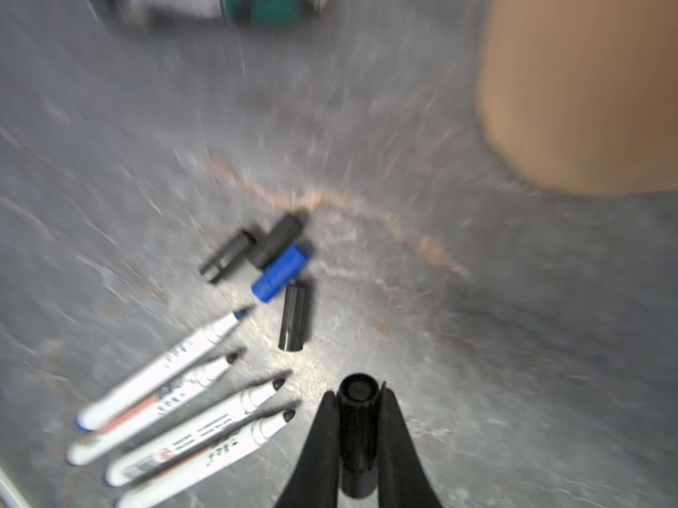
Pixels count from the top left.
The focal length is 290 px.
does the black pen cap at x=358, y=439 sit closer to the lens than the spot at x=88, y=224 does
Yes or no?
yes

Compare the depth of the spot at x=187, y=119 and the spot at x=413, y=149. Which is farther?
I'd go with the spot at x=187, y=119.

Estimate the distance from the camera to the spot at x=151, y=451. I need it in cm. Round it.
That's 18 cm.

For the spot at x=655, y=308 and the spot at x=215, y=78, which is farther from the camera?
The spot at x=215, y=78 is further away.

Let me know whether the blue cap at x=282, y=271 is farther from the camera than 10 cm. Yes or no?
yes

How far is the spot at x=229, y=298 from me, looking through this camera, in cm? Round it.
18 cm or so.

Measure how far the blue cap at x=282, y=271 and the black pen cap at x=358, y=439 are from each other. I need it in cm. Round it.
Around 10 cm, point to point.

